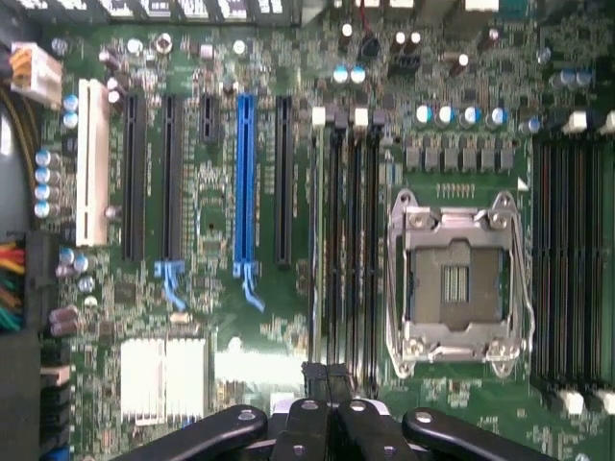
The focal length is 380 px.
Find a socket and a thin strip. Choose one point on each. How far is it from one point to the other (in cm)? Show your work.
Socket: pixel (456, 279), depth ≈ 20.8 cm
Thin strip: pixel (314, 241), depth ≈ 20.9 cm
Gap across the image ≈ 8.1 cm
Depth gap = 20.9 - 20.8 = 0.1 cm
Total distance = √(gap across the image² + depth gap²) = √(8.1² + 0.1²) = 8.1 cm
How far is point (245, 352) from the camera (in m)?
0.209
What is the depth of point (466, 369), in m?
0.210
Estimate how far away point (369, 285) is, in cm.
20.8
